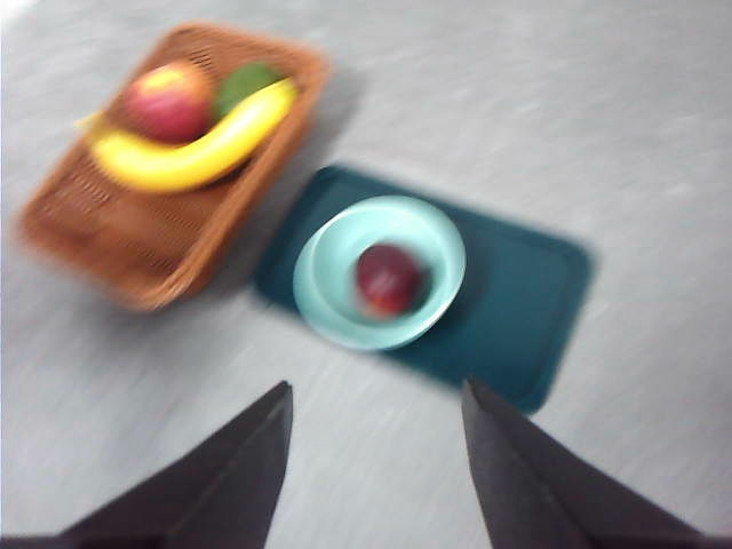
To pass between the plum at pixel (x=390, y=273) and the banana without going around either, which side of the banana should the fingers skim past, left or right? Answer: Right
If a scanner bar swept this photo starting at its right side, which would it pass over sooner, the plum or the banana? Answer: The plum
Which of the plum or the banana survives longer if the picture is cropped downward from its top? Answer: The plum
